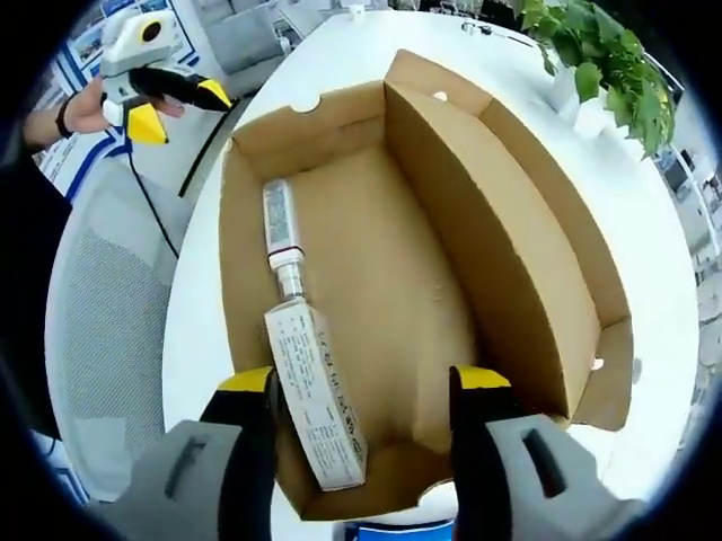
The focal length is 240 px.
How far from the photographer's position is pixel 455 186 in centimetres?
14.7

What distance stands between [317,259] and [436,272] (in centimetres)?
10.2

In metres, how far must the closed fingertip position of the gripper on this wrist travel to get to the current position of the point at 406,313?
0.063

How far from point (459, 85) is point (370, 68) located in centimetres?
26.4

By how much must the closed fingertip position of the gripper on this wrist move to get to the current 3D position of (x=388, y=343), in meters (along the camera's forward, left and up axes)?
(0.048, -0.009, -0.004)

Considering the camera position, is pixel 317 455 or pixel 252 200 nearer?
pixel 317 455

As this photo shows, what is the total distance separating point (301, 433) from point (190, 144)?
1.988m

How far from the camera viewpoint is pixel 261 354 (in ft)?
0.417

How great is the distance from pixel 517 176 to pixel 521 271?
0.119m

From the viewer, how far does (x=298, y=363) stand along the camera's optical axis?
0.390ft

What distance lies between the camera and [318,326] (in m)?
0.141

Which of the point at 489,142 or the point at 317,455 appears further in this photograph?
the point at 489,142

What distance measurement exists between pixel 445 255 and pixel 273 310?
0.470 ft

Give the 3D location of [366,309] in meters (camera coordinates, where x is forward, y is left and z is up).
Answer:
(0.187, -0.003, -0.034)

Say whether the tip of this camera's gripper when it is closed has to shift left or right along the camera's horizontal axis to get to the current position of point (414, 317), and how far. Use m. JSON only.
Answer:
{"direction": "right", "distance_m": 0.030}

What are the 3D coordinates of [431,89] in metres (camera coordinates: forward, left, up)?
(0.191, -0.073, 0.186)

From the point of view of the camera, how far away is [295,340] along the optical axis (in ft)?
0.405

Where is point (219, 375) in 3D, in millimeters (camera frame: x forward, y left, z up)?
(180, 136, -104)

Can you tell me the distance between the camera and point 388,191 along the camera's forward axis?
22.5cm

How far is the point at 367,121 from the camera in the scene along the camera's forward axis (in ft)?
0.677

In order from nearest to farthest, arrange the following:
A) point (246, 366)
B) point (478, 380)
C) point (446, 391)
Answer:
point (478, 380)
point (246, 366)
point (446, 391)

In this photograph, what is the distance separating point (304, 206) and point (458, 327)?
0.180 m

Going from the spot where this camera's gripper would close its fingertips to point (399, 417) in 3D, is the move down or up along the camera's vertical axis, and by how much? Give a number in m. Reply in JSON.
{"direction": "down", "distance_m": 0.060}

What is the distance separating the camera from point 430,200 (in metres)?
0.193

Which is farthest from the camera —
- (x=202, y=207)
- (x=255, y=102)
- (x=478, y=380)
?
(x=255, y=102)

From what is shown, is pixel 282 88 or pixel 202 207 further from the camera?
pixel 282 88

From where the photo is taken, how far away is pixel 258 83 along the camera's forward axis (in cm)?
103.5
